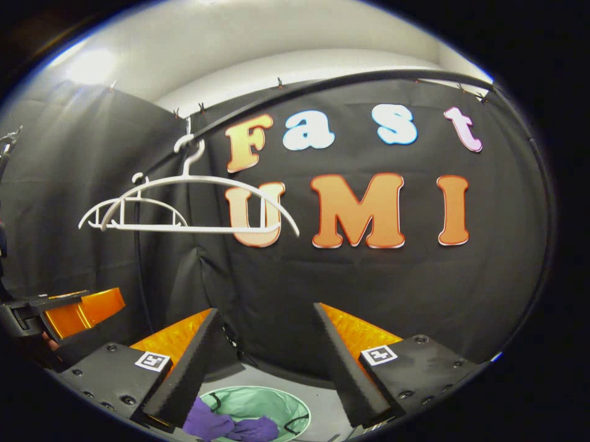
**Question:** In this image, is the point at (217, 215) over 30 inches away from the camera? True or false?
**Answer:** True

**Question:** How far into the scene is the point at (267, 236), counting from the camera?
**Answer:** About 0.962 meters

